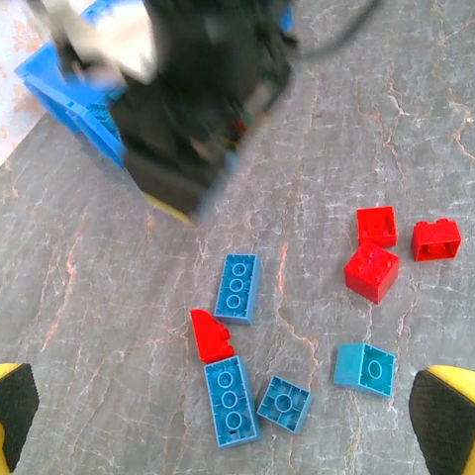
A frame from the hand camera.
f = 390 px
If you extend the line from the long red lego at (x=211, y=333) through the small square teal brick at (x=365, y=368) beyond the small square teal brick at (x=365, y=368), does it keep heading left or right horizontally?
right
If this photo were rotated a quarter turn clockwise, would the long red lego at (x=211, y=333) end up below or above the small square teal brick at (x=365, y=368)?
above
